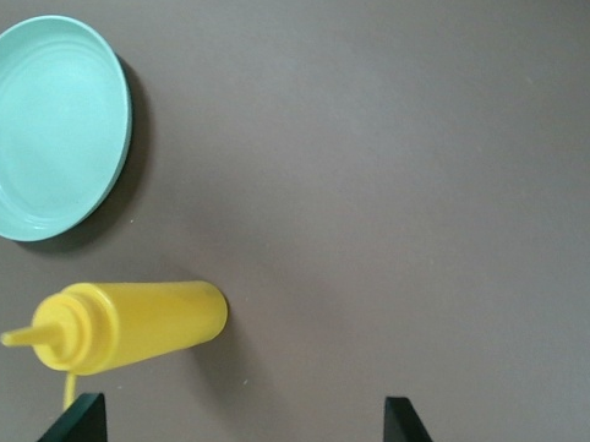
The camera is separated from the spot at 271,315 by 13.8in.
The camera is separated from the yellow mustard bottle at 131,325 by 9.7in.
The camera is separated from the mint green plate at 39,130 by 16.9in.
